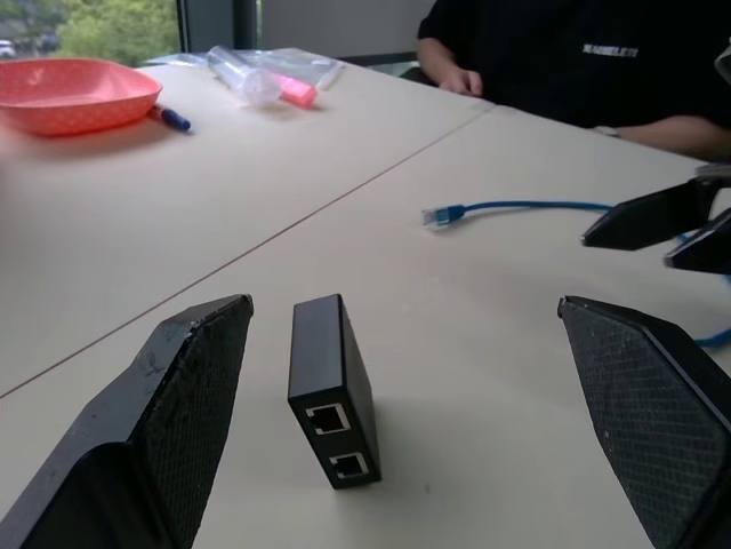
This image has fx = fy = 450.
Kindly provide the distance between the small black box located at 332,390 and the spot at pixel 584,343. 7.6 centimeters.
Check which of the small black box located at 332,390 and the spot at pixel 207,287 is farther from the camera. The spot at pixel 207,287.
Calculate the distance from the spot at pixel 136,522 to the spot at pixel 207,287. 22.0 centimeters.
Is the spot at pixel 3,403 located more distant from the camera compared to the spot at pixel 584,343? Yes.
Range to the spot at pixel 136,522? 5.9 centimeters.
How far away does the spot at pixel 416,413 sit from the point where this was shot? 20.4 centimeters.
